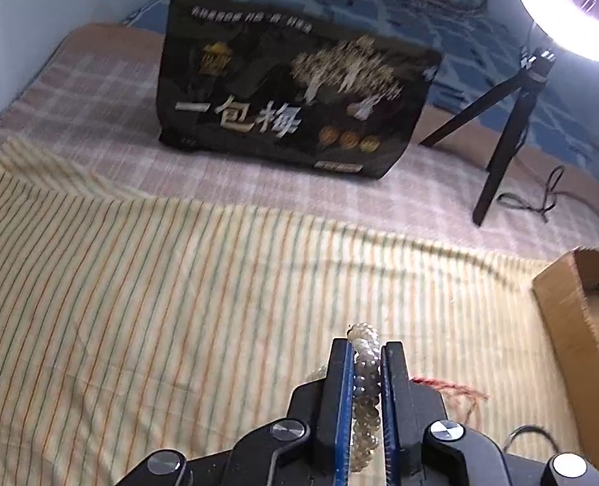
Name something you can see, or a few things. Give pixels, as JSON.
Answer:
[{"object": "white pearl necklace", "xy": [368, 413]}]

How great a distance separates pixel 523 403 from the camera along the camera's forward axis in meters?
0.28

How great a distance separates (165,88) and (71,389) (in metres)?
0.24

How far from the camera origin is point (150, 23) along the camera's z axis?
0.54 meters

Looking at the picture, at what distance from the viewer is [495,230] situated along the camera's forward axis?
1.352 feet

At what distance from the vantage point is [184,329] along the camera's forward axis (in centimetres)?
25.9

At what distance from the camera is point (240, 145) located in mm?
359

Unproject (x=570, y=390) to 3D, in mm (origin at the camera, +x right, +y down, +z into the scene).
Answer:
(244, 138, 288)

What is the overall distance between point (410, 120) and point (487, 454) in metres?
0.34

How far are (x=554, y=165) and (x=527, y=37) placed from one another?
4.052 feet

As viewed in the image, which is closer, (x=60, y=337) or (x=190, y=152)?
(x=60, y=337)

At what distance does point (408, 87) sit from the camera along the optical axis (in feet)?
1.08

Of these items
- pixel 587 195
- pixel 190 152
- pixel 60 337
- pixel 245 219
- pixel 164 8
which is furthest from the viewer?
pixel 164 8

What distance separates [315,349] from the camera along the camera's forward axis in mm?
276

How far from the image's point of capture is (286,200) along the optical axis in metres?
0.35

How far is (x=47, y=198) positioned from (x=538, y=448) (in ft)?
1.49

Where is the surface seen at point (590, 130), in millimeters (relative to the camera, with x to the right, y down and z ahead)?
(1503, -615, 1640)

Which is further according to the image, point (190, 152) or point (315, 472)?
point (190, 152)
